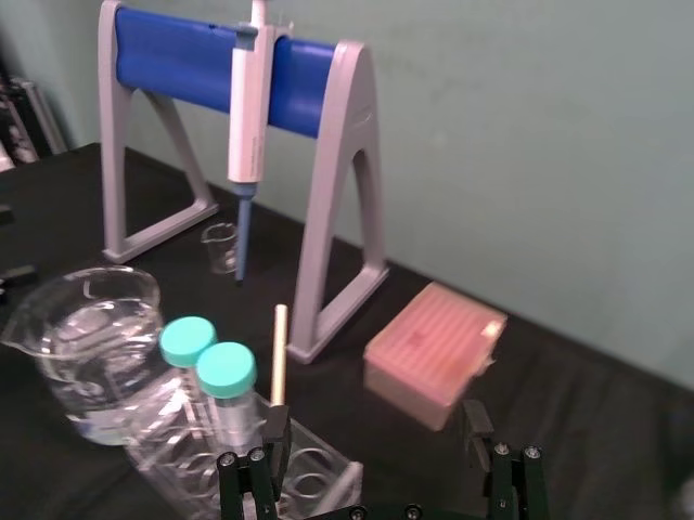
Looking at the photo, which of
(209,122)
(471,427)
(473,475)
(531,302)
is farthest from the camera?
(209,122)

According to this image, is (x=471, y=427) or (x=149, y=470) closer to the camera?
(x=471, y=427)

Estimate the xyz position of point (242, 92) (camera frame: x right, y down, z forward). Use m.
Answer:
(-0.083, -0.133, 0.325)

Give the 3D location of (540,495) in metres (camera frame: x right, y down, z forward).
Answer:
(0.062, 0.075, 0.138)

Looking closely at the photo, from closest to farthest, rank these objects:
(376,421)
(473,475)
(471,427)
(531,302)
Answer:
(471,427)
(473,475)
(376,421)
(531,302)

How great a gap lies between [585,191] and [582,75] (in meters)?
0.167

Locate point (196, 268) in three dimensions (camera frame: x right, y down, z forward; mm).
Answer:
(-191, 2, 527)

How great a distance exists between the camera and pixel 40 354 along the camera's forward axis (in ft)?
0.876

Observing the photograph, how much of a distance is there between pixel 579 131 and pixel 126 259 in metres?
0.638

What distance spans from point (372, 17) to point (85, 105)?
1.123m

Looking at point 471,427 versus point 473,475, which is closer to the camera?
point 471,427

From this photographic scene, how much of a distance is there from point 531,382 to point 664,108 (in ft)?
1.334

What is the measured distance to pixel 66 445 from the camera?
0.342 m

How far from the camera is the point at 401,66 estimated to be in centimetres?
70.4

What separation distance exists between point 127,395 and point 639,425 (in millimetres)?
431

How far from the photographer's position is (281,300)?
0.490 meters

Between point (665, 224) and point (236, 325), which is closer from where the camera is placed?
point (236, 325)

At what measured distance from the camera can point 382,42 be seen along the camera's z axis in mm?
703

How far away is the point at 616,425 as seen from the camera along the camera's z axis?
1.244 ft

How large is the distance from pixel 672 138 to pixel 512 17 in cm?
26.5

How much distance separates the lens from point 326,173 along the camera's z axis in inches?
13.34

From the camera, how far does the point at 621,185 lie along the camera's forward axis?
61.1cm

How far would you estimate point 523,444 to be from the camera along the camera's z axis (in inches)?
14.21
